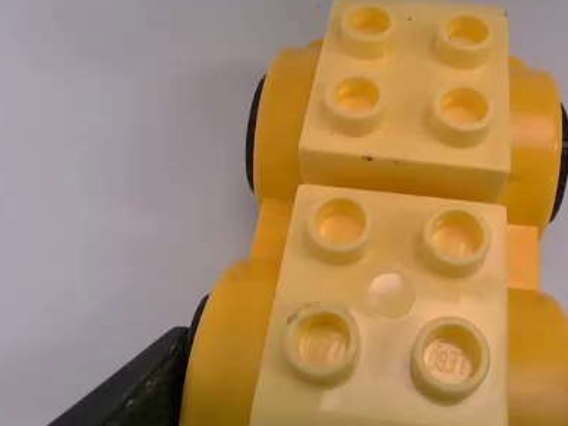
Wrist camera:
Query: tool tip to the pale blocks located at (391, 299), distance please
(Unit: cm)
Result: That's about 2.5 centimeters.
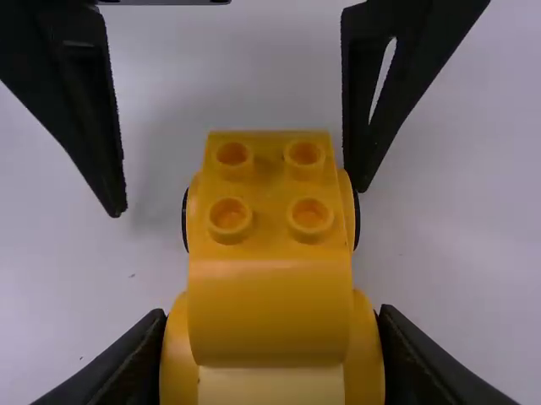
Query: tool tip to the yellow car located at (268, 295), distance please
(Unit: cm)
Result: That's about 3.2 centimeters.
